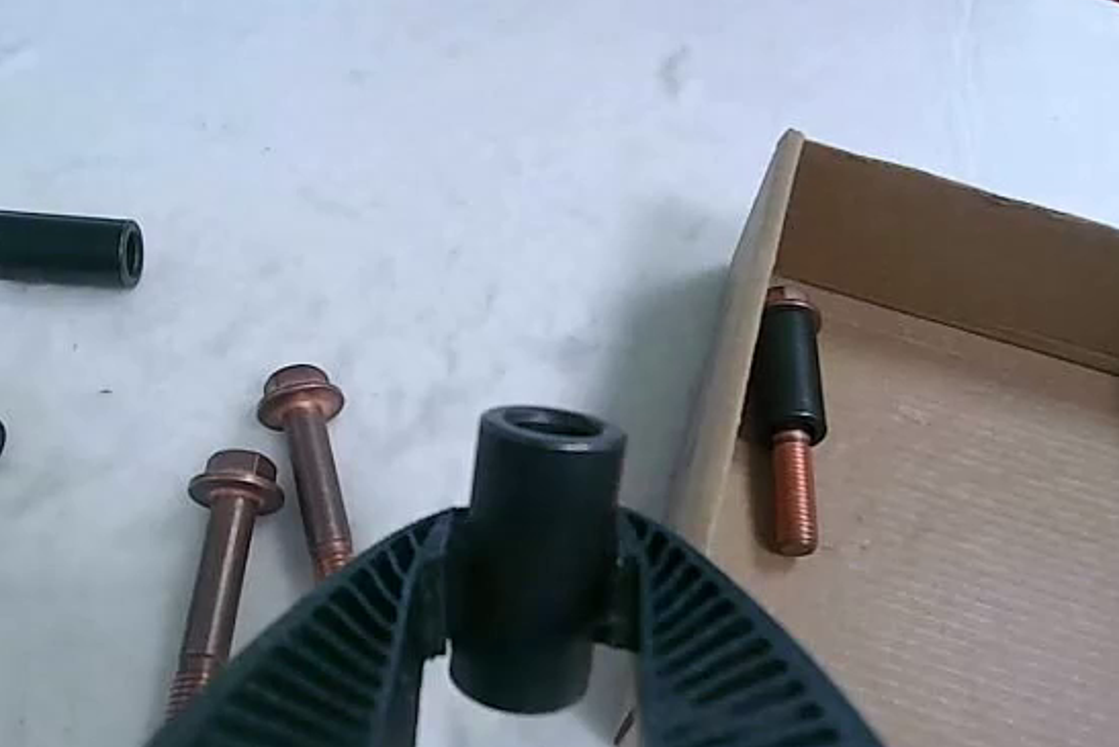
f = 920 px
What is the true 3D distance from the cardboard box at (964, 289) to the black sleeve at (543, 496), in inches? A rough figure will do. 7
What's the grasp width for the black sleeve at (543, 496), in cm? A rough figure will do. 2
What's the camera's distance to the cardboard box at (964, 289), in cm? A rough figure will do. 26
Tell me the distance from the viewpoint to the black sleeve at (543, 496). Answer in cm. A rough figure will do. 12
